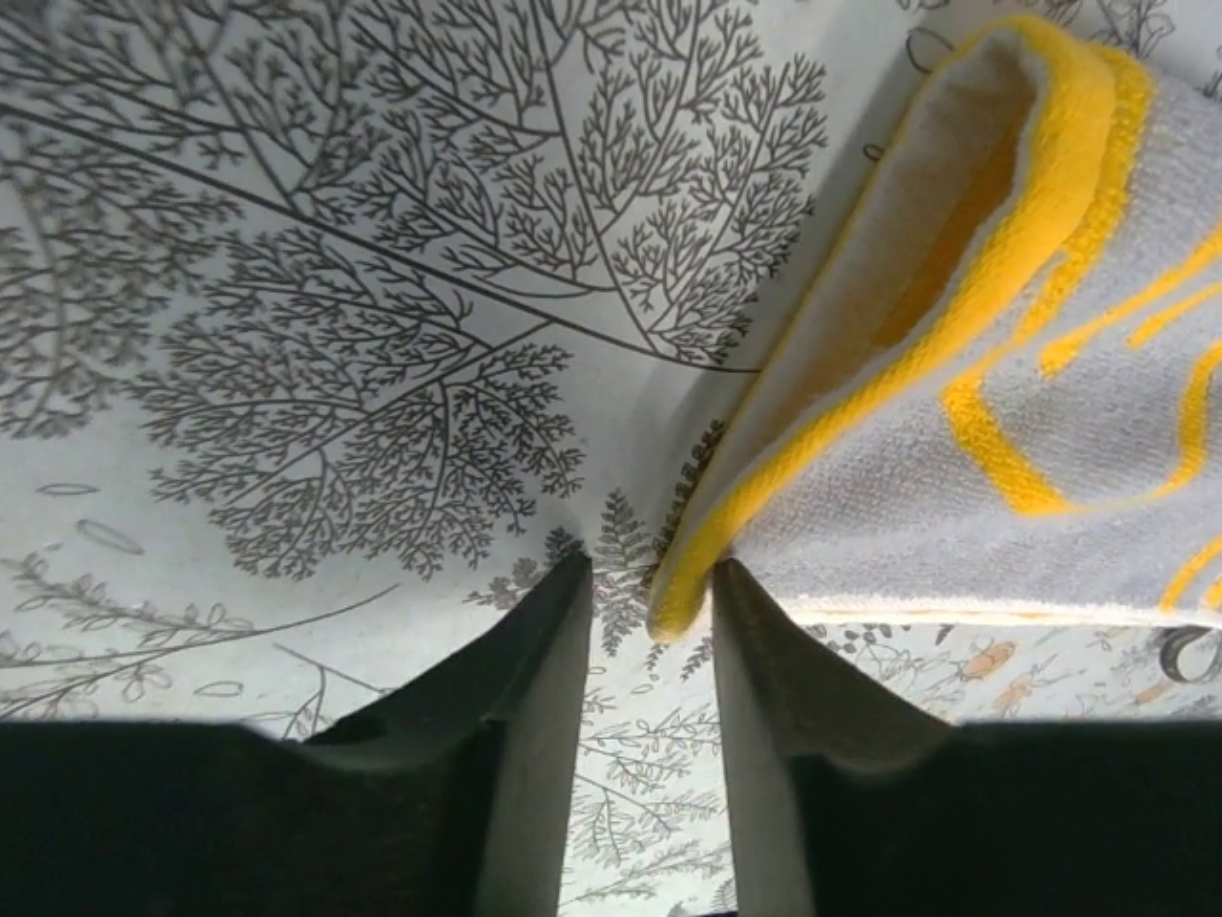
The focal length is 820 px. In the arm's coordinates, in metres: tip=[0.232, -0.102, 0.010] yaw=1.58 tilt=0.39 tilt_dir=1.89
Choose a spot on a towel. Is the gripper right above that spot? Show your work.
Towel: at (1102, 415)
Where the gripper would land: (637, 548)
Offset right in the picture ≈ 0.094 m
Offset up in the picture ≈ 0.014 m
Picture right, in the arm's axes = (cos(yaw), sin(yaw)) = (cos(1.58), sin(1.58)) = (-0.009, 1.000)
Picture up, in the arm's axes = (-sin(yaw), cos(yaw)) = (-1.000, -0.009)
Move = offset right · picture right + offset up · picture up = 0.094 · (-0.009, 1.000) + 0.014 · (-1.000, -0.009) = (-0.015, 0.094) m
Goal = tip + move = (0.232, -0.102) + (-0.015, 0.094) = (0.217, -0.008) m
Length of the move = √((-0.015)² + 0.094²) = 0.095 m
Lined up (within 0.02 m)? 0.095 ≥ 0.02, so no
